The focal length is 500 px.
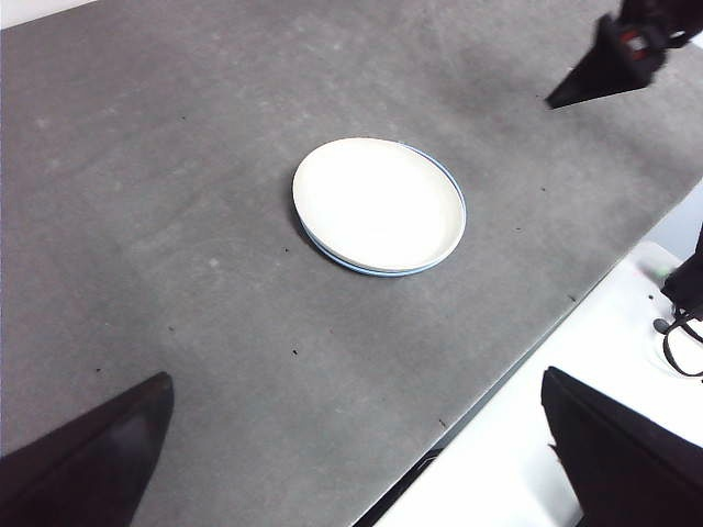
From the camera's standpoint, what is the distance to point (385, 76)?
73.5 cm

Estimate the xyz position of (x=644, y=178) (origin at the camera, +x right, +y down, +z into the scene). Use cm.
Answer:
(39.0, -11.8, 68.7)

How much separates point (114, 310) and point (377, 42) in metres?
0.55

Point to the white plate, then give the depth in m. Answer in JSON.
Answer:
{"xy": [377, 203], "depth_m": 0.593}

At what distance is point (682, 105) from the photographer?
782 millimetres

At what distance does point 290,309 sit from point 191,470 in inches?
6.83

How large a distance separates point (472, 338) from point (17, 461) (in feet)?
1.59

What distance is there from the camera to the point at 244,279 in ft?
1.74

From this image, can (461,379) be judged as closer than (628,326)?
Yes

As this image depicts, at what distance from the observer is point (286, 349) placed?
19.55 inches

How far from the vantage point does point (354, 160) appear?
0.62 m

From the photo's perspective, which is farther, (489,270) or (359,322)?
(489,270)

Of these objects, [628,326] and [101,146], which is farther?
[101,146]

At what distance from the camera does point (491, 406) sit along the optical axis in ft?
1.62

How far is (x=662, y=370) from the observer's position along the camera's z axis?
531 mm

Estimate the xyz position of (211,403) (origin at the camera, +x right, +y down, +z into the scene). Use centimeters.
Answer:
(-13.7, 12.9, 46.2)

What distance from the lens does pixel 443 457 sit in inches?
18.22

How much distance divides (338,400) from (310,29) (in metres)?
0.58
